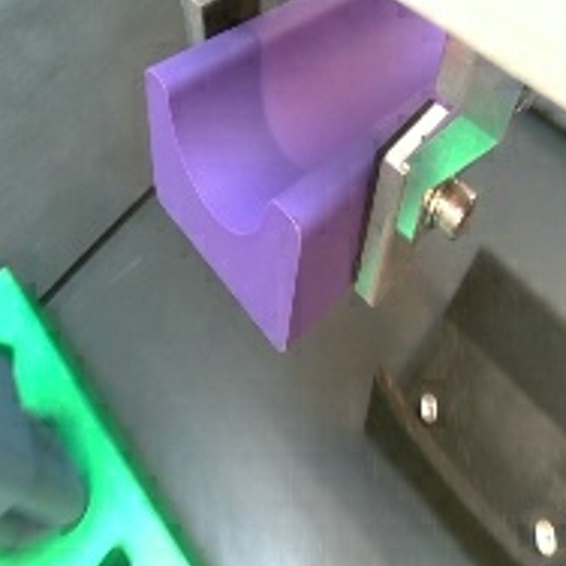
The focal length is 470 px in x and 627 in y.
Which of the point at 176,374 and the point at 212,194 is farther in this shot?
the point at 176,374

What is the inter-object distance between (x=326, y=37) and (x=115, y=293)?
23.2 centimetres

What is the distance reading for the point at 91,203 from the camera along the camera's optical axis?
34.1 centimetres

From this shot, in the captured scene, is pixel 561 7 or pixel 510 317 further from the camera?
pixel 510 317

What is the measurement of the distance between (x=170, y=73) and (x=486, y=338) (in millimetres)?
233

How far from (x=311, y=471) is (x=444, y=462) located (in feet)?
0.286

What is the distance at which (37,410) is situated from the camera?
0.846 ft

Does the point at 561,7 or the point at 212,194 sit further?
the point at 212,194

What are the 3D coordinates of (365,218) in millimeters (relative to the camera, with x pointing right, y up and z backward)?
(22, 13, -126)

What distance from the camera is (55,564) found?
0.229 metres

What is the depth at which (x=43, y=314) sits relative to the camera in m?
0.315

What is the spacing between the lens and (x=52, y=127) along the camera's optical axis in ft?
1.061

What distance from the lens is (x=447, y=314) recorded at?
0.303 meters

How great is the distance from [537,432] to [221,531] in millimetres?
188

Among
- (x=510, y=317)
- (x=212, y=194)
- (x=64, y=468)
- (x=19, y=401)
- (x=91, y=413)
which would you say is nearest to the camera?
(x=212, y=194)

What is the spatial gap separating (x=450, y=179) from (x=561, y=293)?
246 millimetres

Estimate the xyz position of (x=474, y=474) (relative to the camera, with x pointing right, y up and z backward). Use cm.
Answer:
(10.8, -8.1, -26.8)

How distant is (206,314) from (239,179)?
0.632ft

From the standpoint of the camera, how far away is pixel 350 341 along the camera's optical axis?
310 millimetres

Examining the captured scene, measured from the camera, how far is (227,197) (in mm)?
138

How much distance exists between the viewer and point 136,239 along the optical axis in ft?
1.158

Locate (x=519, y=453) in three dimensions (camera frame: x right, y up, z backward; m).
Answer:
(0.134, -0.073, -0.270)

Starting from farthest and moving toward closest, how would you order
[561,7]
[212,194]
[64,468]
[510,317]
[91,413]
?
1. [510,317]
2. [91,413]
3. [64,468]
4. [212,194]
5. [561,7]
